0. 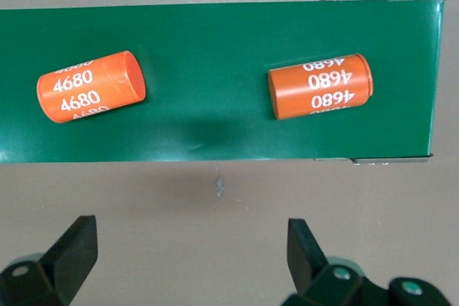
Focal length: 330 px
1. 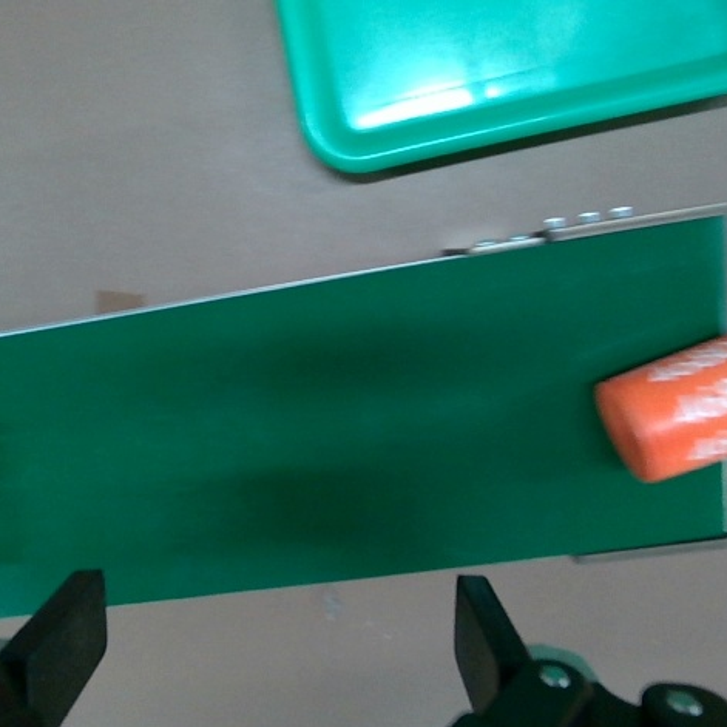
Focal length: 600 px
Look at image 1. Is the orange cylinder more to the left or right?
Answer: Right.
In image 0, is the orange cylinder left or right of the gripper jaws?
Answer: Left.
